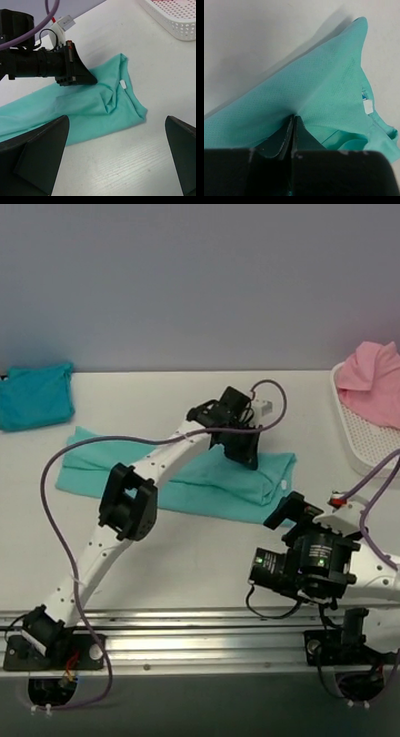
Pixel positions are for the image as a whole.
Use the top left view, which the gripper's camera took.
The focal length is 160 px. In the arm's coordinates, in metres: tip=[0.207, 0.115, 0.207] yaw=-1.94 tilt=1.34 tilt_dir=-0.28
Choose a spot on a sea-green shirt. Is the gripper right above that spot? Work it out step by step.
Sea-green shirt: at (89, 112)
Spot straight below the gripper: (150, 149)
Gap right in the image ≈ -0.143 m
Gap up in the image ≈ 0.096 m
Image right, in the arm's axes = (cos(yaw), sin(yaw)) = (cos(-1.94), sin(-1.94)) = (-0.361, -0.933)
Image up, in the arm's axes = (-sin(yaw), cos(yaw)) = (0.933, -0.361)
Move = gap right × image right + gap up × image up = -0.143 × (-0.361, -0.933) + 0.096 × (0.933, -0.361) = (0.141, 0.099) m
Goal = tip + move = (0.207, 0.115) + (0.141, 0.099) = (0.348, 0.214) m
Distance to move = √(0.141² + 0.099²) = 0.172 m
Lined up (within 0.02 m)? 0.172 ≥ 0.02, so no
